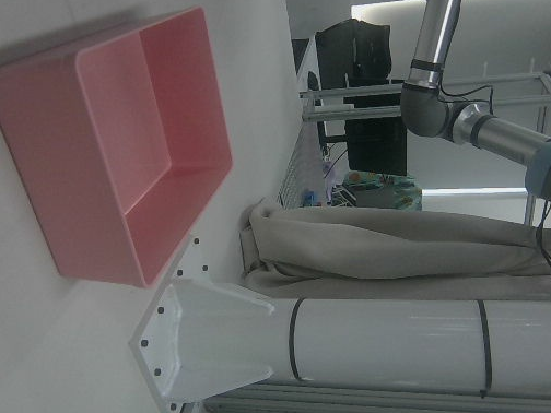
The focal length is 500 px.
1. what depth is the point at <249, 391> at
~87.6 cm
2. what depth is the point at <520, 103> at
~167.9 cm
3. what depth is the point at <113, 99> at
~64.1 cm
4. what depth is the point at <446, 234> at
~111.7 cm
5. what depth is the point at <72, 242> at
~50.6 cm
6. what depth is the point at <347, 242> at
~107.9 cm
